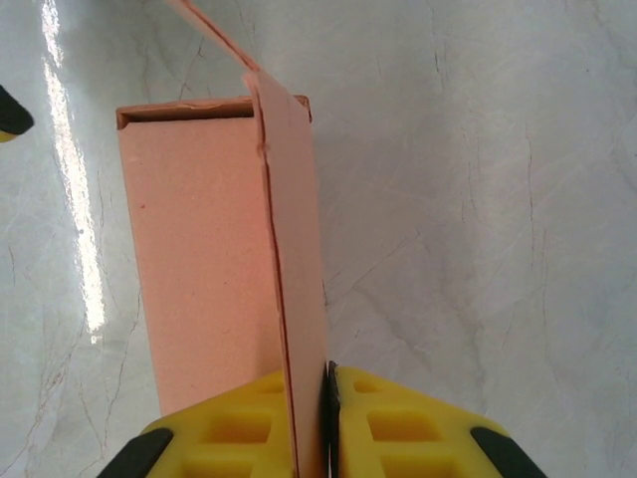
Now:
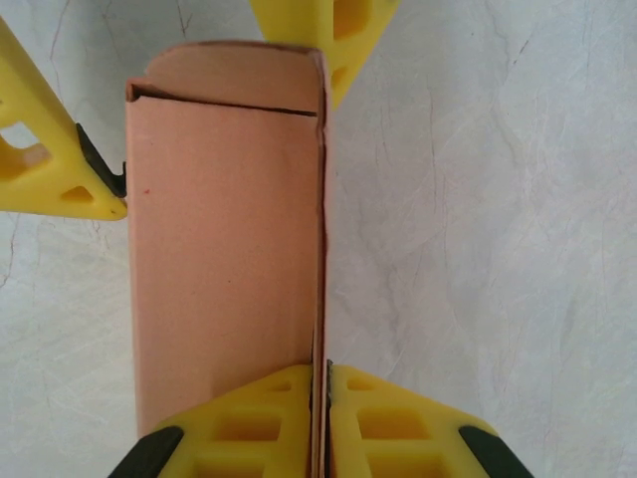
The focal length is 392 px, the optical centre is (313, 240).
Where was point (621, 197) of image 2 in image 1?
out of view
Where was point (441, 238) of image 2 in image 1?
[539, 296]
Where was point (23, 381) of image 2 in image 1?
[147, 403]
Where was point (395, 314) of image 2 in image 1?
[481, 372]
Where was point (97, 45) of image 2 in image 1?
hidden
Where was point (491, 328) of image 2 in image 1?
[604, 395]
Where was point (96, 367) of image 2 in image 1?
hidden
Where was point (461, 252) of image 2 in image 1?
[564, 311]
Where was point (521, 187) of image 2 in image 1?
out of view
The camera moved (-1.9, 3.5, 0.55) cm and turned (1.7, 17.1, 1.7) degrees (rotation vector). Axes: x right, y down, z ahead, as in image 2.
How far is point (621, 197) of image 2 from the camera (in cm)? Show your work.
In image 1: out of view, so can't triangulate
Estimated depth ~ 28.7 cm
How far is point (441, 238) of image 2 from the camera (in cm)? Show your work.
In image 1: (539, 296)
Lens distortion: small
Without the rotation = (539, 296) rotated by (-1.7, -17.1, -1.7) degrees = (405, 297)
Disparity in y = 297 - 238 = 59 px
Pixels from centre = 297 - 240 = 57 px
Depth = (focal length * move down - pixels from centre * move ahead) / disparity = (392 * 3.5 - 57 * 0.55) / 59 = (1372 - 31.35) / 59 = 1340.65 / 59 = 22.7 cm
